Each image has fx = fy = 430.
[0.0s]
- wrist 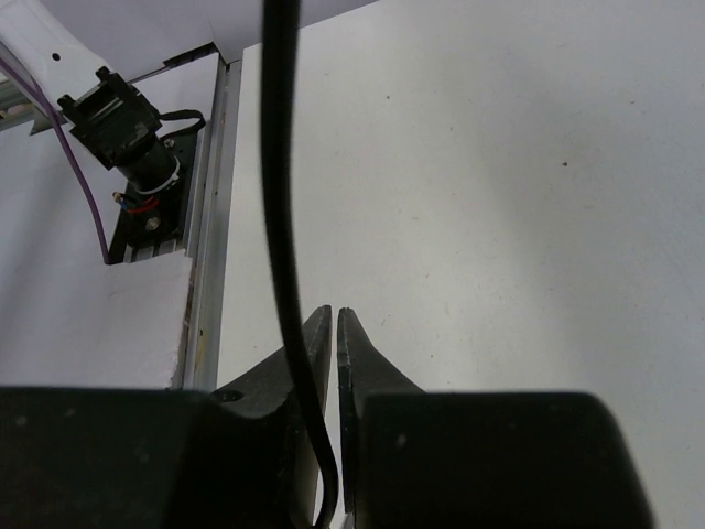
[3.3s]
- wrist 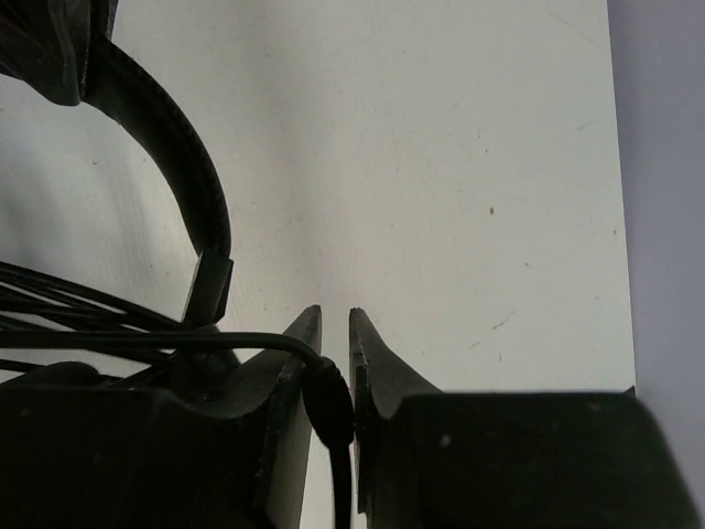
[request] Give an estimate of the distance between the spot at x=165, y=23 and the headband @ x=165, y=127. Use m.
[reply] 0.17 m.
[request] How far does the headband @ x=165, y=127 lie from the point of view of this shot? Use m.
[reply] 0.14 m.
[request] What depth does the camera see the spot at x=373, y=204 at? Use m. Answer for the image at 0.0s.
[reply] 0.44 m.
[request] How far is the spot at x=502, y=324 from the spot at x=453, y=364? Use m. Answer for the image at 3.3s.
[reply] 0.07 m.
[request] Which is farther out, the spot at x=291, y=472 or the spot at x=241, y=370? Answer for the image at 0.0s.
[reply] The spot at x=241, y=370.
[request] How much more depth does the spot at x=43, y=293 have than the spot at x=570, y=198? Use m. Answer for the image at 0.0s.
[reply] 0.14 m.
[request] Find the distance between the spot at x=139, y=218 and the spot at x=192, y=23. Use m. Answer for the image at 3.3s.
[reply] 0.13 m.
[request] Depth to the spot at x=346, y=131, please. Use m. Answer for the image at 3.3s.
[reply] 0.33 m.
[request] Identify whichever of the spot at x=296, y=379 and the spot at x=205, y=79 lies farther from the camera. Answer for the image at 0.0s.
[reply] The spot at x=205, y=79.
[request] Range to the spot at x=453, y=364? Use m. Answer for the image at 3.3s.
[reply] 0.40 m.
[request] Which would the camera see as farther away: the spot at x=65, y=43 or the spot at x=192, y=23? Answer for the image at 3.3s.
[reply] The spot at x=192, y=23.
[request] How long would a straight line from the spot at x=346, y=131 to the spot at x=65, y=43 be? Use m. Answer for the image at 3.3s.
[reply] 0.22 m.
